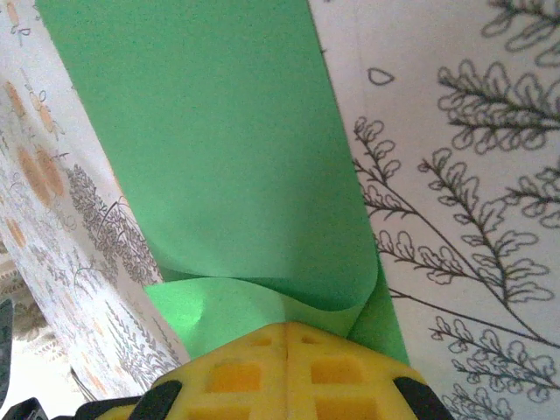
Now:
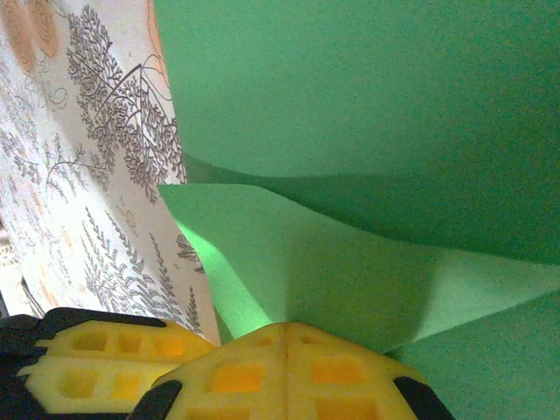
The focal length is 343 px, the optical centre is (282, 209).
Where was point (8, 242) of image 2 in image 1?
[54, 337]
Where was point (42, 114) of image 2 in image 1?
[61, 233]
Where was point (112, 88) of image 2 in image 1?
[103, 216]
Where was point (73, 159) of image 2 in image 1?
[89, 266]
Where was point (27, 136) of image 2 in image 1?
[53, 249]
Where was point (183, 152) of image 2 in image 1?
[156, 258]
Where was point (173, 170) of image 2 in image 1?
[154, 270]
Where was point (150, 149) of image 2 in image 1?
[136, 256]
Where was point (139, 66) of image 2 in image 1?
[116, 202]
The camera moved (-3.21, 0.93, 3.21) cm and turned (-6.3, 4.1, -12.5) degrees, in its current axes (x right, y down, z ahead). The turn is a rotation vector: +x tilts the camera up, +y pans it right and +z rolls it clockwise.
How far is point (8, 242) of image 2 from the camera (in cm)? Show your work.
In image 1: (54, 337)
Lens distortion: small
Without the rotation = (54, 337) rotated by (6.3, -4.1, 12.5) degrees = (4, 246)
Disparity in x = 4 - 8 = -4 px, too small to triangulate
Estimated depth ≈ 53.3 cm
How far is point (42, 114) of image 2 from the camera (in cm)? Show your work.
In image 1: (61, 233)
Lens distortion: small
Without the rotation = (61, 233) rotated by (6.3, -4.1, 12.5) degrees = (27, 142)
Disparity in y = 142 - 114 = 28 px
Pixels from centre = 142 - 209 = -67 px
Depth = (focal length * move down - pixels from centre * move ahead) / disparity = (343 * 0.93 - (-67) * 3.21) / 28 = (318.99 - (-215.07)) / 28 = 534.06 / 28 = 19.1 cm
